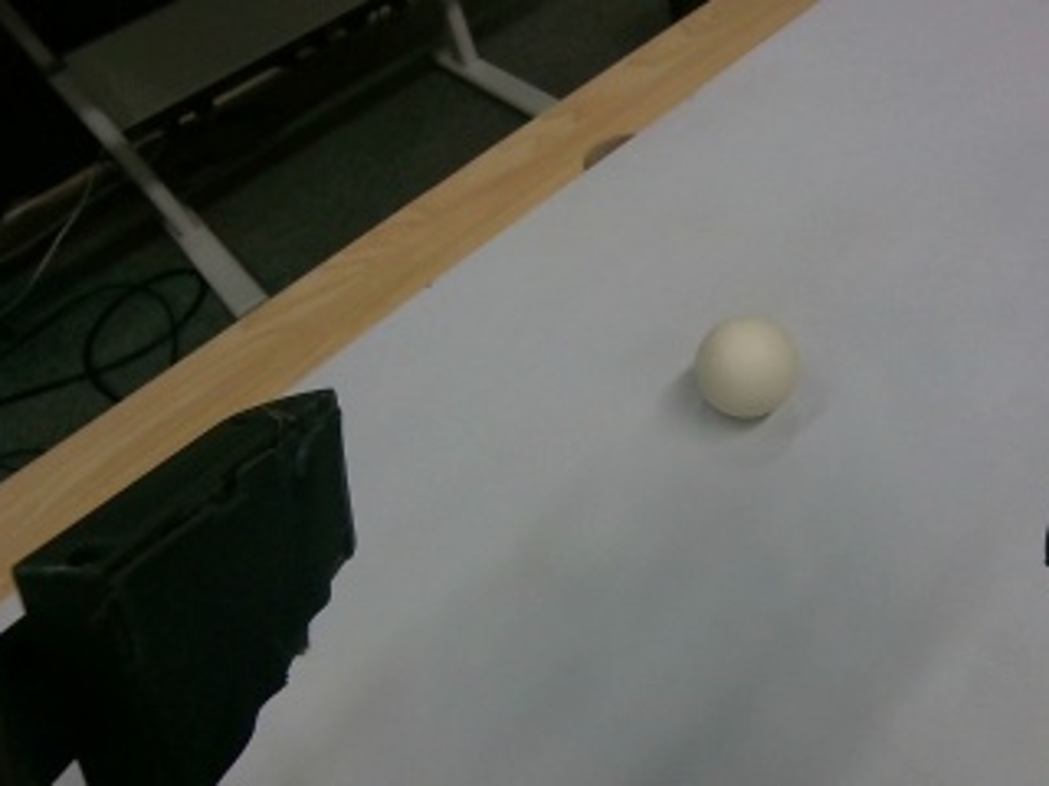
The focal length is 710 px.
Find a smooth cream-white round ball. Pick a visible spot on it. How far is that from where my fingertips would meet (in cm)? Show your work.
Where the fingertips would meet: at (693, 440), depth ~ 11.4 cm
Smooth cream-white round ball: at (745, 358), depth ~ 26.6 cm
Ahead = object depth - fingertip depth = 26.6 - 11.4 = 15.2 cm
Right of the fingertips ~ 3.2 cm
Down from the fingertips ~ -2.1 cm
Distance = sqrt(ahead**2 + right**2 + down**2) = sqrt(15.2**2 + 3.2**2 + (-2.1)**2) = 15.7 cm
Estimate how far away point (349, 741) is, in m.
0.239
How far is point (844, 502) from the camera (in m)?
0.263
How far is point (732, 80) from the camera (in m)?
0.441
